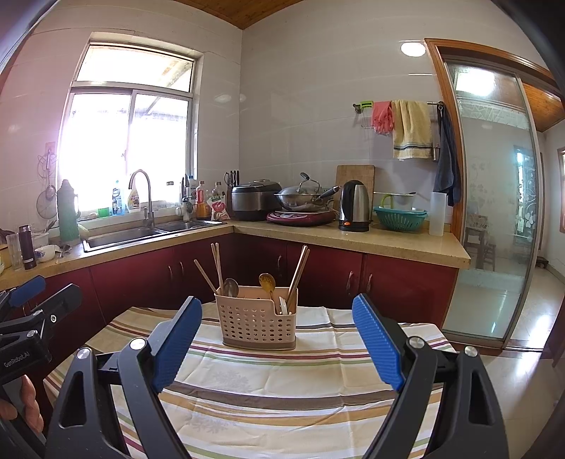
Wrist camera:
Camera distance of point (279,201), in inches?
48.0 in.
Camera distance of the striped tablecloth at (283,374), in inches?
15.6 in.
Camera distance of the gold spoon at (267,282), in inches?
19.0 in.
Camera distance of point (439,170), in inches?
32.9 in.
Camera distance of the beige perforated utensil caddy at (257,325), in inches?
18.1 in.
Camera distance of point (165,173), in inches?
56.9 in.
